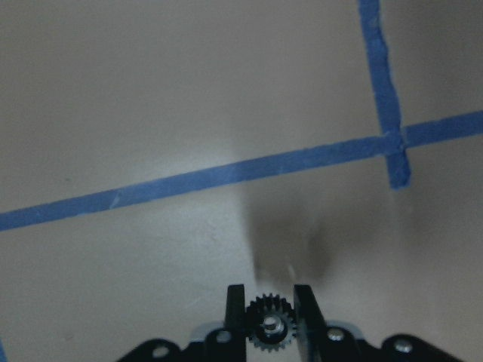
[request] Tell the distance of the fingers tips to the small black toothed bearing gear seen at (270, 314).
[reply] Something like 19 mm.
